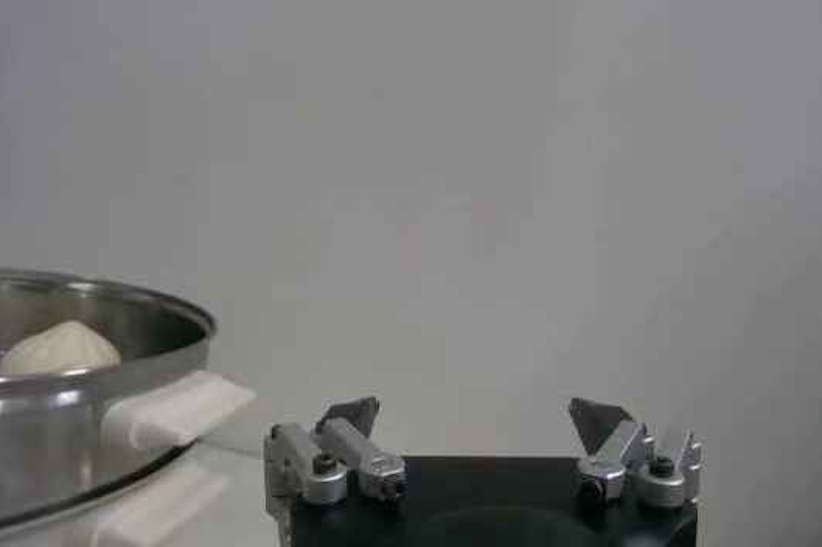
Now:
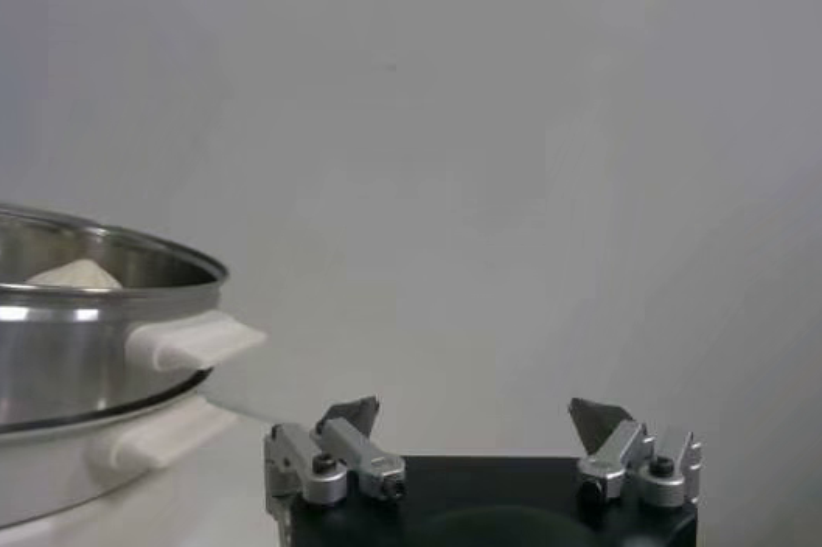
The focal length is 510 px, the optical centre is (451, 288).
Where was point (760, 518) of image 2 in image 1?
[781, 530]
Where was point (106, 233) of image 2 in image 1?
[91, 288]
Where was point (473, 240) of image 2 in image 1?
[467, 264]
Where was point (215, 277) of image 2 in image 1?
[203, 331]
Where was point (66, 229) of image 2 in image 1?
[49, 286]
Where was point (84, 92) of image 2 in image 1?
[66, 139]
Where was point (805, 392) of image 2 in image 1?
[818, 399]
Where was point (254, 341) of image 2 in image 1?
[241, 401]
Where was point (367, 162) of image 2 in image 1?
[354, 191]
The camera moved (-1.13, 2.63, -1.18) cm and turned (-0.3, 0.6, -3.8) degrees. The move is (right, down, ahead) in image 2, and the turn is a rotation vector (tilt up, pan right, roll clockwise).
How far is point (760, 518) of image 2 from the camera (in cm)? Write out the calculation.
Match in image 1: (781, 530)
Lens distortion: small
With the camera's turn undone = (781, 530) rotated by (0.3, -0.6, 3.8) degrees = (756, 546)
Shift in y = 546 - 518 = 28 px
Pixels from centre = 546 - 288 = 258 px
Depth = (focal length * move down - pixels from centre * move ahead) / shift = (510 * 2.63 - 258 * (-1.18)) / 28 = (1341.3 - (-304.44)) / 28 = 1645.74 / 28 = 58.8 cm
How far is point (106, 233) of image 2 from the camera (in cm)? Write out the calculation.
Match in image 1: (91, 288)
Lens distortion: small
With the camera's turn undone = (91, 288) rotated by (0.3, -0.6, 3.8) degrees = (84, 261)
Shift in y = 261 - 233 = 28 px
Pixels from centre = 261 - 288 = -27 px
Depth = (focal length * move down - pixels from centre * move ahead) / shift = (510 * 2.63 - (-27) * (-1.18)) / 28 = (1341.3 - 31.86) / 28 = 1309.44 / 28 = 46.8 cm
